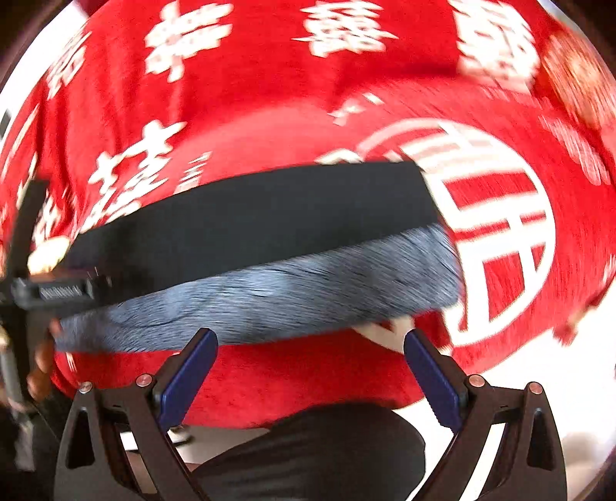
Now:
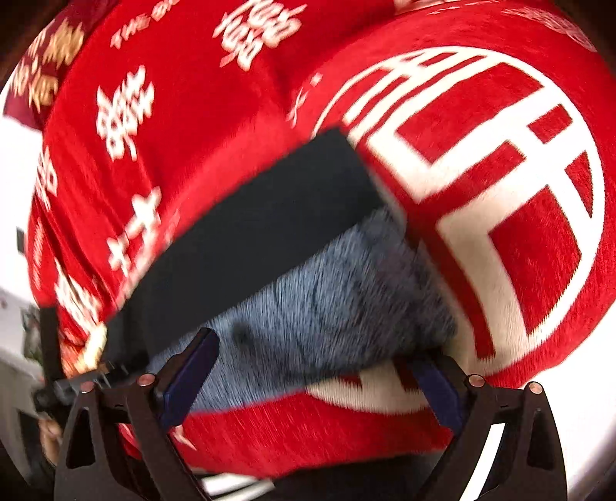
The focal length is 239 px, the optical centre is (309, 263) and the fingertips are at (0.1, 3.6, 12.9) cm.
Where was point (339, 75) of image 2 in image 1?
[397, 108]
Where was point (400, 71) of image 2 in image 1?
[453, 139]
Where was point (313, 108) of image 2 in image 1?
[368, 124]
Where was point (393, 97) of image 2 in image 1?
[445, 156]
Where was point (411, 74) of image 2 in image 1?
[461, 146]
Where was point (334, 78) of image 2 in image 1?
[392, 108]
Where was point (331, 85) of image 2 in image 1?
[389, 114]
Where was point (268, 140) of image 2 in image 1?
[316, 129]
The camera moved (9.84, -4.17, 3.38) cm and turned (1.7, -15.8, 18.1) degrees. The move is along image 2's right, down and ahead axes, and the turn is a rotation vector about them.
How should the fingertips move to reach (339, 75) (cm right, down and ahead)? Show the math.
Same point in image 1: (397, 108)
Lens distortion: too large to triangulate
Depth: about 20.7 cm
Right of the camera: about 3.3 cm
Down from the camera: about -21.2 cm
Offset = (right, down, depth) - fingertips = (3.3, -21.2, 20.7) - (0.1, 3.6, 12.9) = (3.2, -24.8, 7.8) cm
Between the fingers? no
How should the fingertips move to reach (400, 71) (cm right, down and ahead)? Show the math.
Same point in image 1: (453, 139)
Lens distortion: too large to triangulate
Depth: about 12.6 cm
Right of the camera: about 6.8 cm
Down from the camera: about -14.3 cm
Offset = (right, down, depth) - fingertips = (6.8, -14.3, 12.6) - (0.1, 3.6, 12.9) = (6.7, -17.9, -0.3) cm
Between the fingers? no
